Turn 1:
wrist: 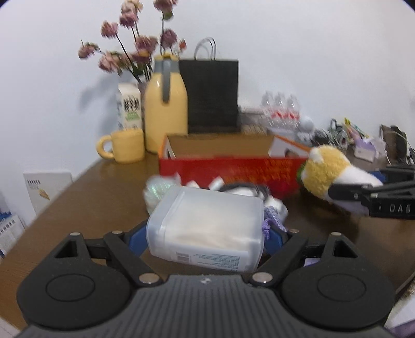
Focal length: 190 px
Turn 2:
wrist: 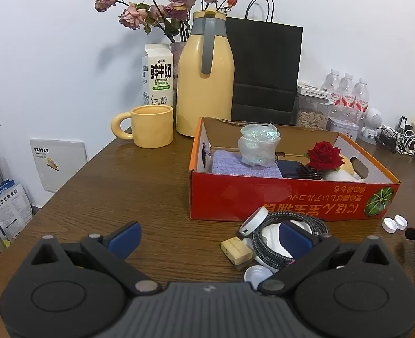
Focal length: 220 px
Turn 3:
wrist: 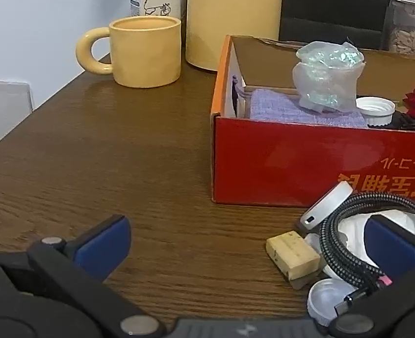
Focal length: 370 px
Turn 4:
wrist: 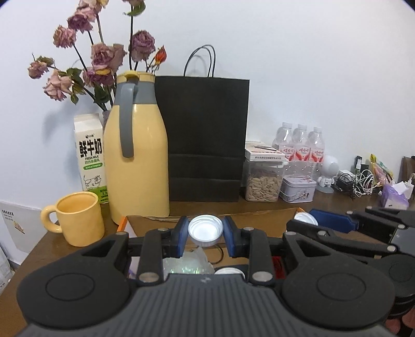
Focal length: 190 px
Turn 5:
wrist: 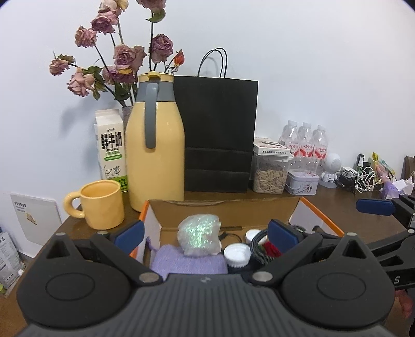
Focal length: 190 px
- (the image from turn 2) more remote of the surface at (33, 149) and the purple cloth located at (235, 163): the surface at (33, 149)
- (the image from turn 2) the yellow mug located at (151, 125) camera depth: 17.3 inches
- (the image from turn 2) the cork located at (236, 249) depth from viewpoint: 8.5 inches
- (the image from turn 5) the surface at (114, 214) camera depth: 14.3 inches
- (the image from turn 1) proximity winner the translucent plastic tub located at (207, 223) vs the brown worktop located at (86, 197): the translucent plastic tub
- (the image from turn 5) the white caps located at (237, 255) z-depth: 10.3 inches
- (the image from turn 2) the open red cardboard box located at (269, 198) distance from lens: 9.8 inches
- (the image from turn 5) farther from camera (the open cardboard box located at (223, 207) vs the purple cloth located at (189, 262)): the open cardboard box
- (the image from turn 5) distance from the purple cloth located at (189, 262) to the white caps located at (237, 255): 2.8 inches
